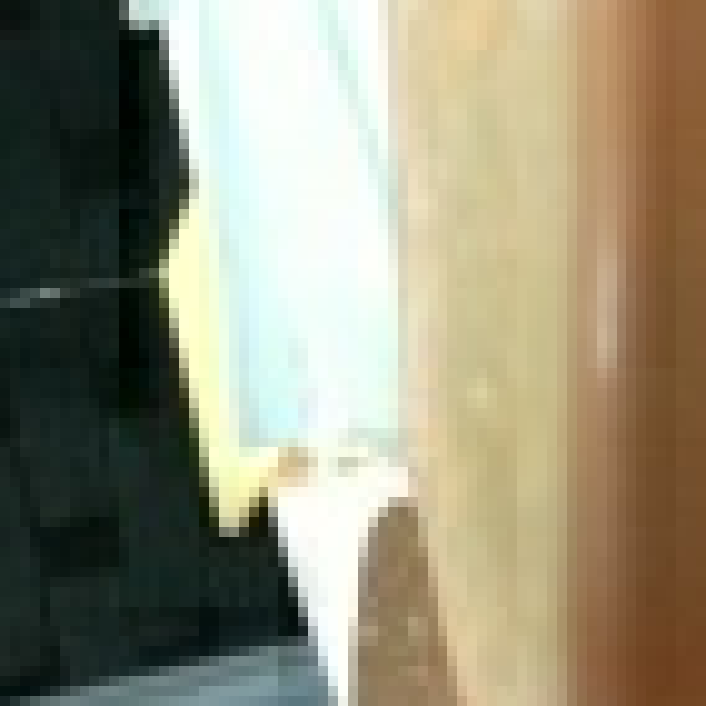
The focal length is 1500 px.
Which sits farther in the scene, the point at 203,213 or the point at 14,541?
the point at 14,541

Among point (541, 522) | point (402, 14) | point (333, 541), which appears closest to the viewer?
point (541, 522)

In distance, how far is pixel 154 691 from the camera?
1.782 ft

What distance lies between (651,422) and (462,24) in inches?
1.26

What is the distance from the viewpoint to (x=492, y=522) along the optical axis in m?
0.079

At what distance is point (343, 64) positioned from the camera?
0.520 feet

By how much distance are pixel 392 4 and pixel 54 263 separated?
573mm

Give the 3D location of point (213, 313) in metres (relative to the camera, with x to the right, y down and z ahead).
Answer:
(-0.026, -0.007, 0.286)

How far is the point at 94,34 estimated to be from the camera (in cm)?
62.9

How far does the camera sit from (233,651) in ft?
2.432

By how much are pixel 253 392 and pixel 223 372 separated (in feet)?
0.213

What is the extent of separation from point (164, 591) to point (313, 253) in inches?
23.36

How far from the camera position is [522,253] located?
0.201ft

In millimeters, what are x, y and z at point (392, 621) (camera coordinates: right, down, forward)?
(5, 35, 195)

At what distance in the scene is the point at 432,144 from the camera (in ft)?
0.308

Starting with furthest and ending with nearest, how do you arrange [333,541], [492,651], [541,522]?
[333,541] → [492,651] → [541,522]

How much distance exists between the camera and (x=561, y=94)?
1.94 inches

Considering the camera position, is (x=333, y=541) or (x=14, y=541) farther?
(x=14, y=541)

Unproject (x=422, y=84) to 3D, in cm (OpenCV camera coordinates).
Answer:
(0.4, -1.7, 9.6)

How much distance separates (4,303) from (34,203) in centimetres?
4.6

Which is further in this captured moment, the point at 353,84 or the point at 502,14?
the point at 353,84

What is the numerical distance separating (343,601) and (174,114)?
16.91 inches

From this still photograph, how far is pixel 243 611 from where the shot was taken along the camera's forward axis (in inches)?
28.89
